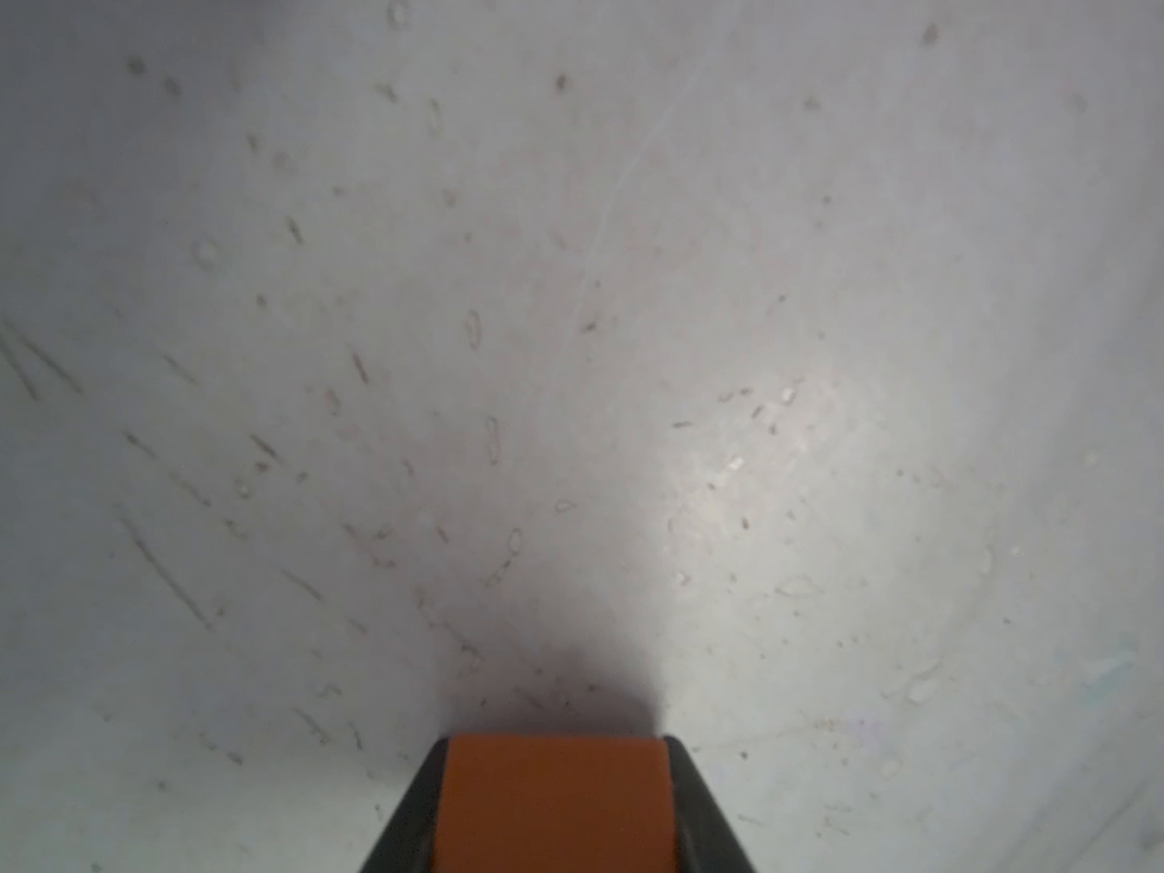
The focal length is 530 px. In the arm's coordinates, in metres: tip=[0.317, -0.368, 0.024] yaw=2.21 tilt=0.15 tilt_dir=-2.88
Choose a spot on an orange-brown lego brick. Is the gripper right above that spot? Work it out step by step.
Orange-brown lego brick: at (557, 809)
Where the gripper would land: (558, 754)
Error right in the picture ≈ -0.001 m
Error up in the picture ≈ 0.014 m (measured parallel to the ground, though from here the point appears below the landing spot)
Picture right, in the arm's axes = (cos(yaw), sin(yaw)) = (cos(2.21), sin(2.21)) = (-0.597, 0.803)
Picture up, in the arm's axes = (-sin(yaw), cos(yaw)) = (-0.803, -0.597)
Move = error right × picture right + error up × picture up = -0.001 × (-0.597, 0.803) + 0.014 × (-0.803, -0.597) = (-0.011, -0.009) m
New position = tip + move = (0.317, -0.368) + (-0.011, -0.009) = (0.306, -0.377) m
Distance to move = √((-0.011)² + (-0.009)²) = 0.014 m
Lined up (within 0.02 m)? 0.014 < 0.02, so yes
